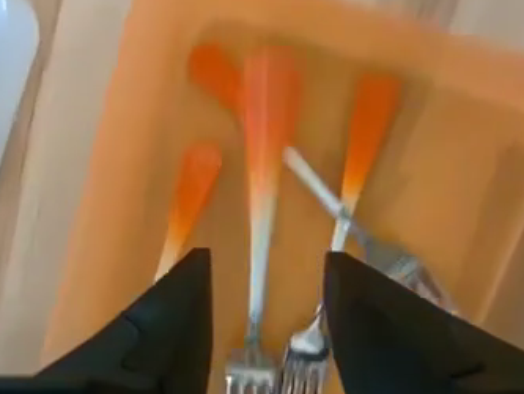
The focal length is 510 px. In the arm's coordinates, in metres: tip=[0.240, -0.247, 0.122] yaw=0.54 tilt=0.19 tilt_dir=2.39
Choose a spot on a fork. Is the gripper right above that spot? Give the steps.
Fork: pixel (269, 70)
Spot straight below the gripper: (260, 179)
Gap right in the picture: about 0.003 m
Gap up in the picture: about 0.048 m
Picture right, in the arm's axes = (cos(yaw), sin(yaw)) = (cos(0.54), sin(0.54)) = (0.858, 0.514)
Picture up, in the arm's axes = (-sin(yaw), cos(yaw)) = (-0.514, 0.858)
Move = gap right * picture right + gap up * picture up = 0.003 * (0.858, 0.514) + 0.048 * (-0.514, 0.858) = (-0.022, 0.043) m
Goal = tip + move = (0.240, -0.247) + (-0.022, 0.043) = (0.218, -0.204) m
Length of the move = sqrt((-0.022)^2 + 0.043^2) = 0.048 m
Lined up (within 0.02 m)? 0.048 >= 0.02, so no
